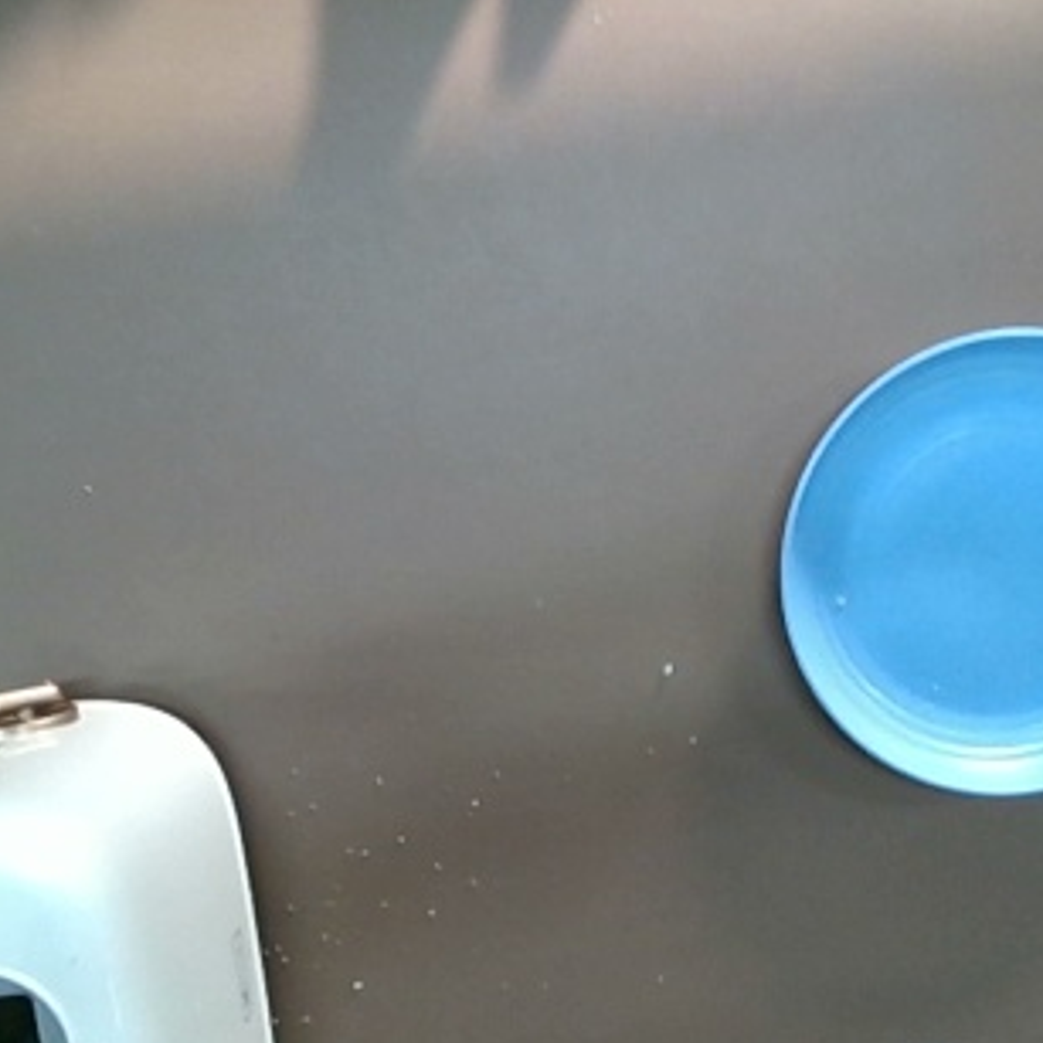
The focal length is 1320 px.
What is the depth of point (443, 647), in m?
0.57
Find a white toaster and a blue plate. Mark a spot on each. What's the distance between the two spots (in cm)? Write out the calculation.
White toaster: at (49, 905), depth ≈ 41.0 cm
Blue plate: at (1014, 531), depth ≈ 56.7 cm
Gap in the image plane ≈ 37.2 cm
Depth gap = 56.7 - 41.0 = 15.7 cm
Straight-line distance = sqrt(gap in the image plane^2 + depth gap^2) = sqrt(37.2^2 + 15.7^2) = 40.4 cm
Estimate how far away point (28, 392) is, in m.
0.55
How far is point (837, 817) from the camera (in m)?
0.59
